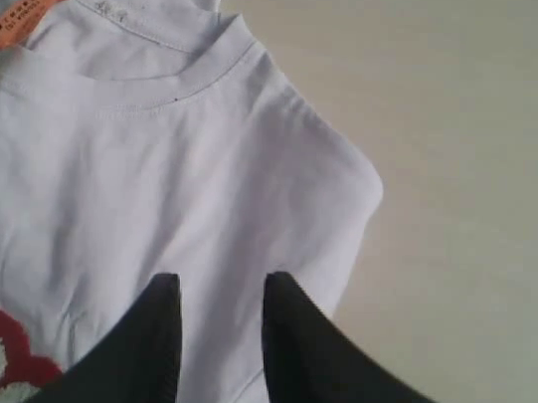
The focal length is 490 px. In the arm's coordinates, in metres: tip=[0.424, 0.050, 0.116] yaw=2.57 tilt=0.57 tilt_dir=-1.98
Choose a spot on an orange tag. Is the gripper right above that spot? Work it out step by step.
Orange tag: at (18, 22)
Going straight down, the gripper lands at: (242, 291)
Gap right in the picture ≈ -0.135 m
Gap up in the picture ≈ 0.154 m
Picture right, in the arm's axes = (cos(yaw), sin(yaw)) = (cos(2.57), sin(2.57)) = (-0.841, 0.541)
Picture up, in the arm's axes = (-sin(yaw), cos(yaw)) = (-0.541, -0.841)
Move = gap right × picture right + gap up × picture up = -0.135 × (-0.841, 0.541) + 0.154 × (-0.541, -0.841) = (0.030, -0.203) m
Goal = tip + move = (0.424, 0.050) + (0.030, -0.203) = (0.454, -0.153) m
Distance to move = √(0.030² + (-0.203)²) = 0.205 m
Lined up (within 0.02 m)? 0.205 ≥ 0.02, so no
